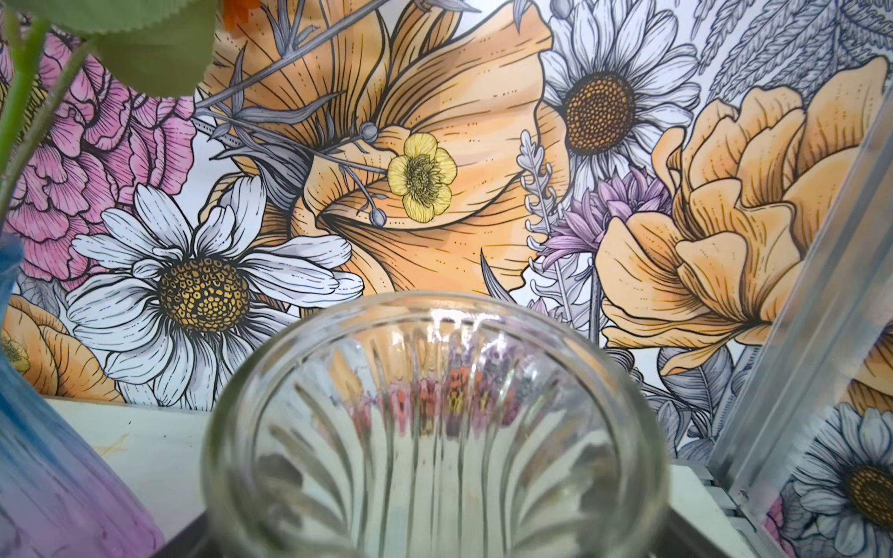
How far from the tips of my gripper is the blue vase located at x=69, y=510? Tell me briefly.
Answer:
Something like 199 mm.
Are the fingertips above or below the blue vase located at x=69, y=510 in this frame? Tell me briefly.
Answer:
The fingertips appear above the blue vase located at x=69, y=510 in the frame.
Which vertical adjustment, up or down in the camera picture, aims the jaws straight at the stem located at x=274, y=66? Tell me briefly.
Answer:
Up.
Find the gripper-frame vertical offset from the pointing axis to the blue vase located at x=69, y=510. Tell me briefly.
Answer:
You'd move 71 mm down.
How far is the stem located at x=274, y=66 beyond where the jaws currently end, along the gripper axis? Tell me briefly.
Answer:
That'd be 237 mm.
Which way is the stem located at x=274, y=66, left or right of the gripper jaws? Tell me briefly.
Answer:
The answer is left.
